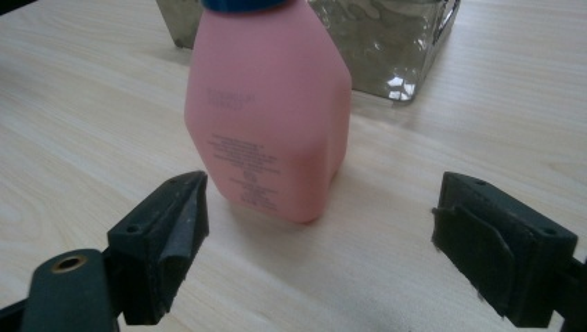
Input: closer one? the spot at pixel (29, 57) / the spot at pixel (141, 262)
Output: spot at pixel (141, 262)
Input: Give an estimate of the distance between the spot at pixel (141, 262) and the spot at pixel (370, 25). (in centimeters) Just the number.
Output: 19.4
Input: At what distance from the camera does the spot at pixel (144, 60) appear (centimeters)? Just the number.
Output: 31.5
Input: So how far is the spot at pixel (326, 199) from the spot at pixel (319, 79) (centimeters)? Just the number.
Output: 7.3
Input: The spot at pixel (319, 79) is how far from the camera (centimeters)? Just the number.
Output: 11.9
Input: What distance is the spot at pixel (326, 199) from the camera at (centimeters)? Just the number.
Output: 16.8
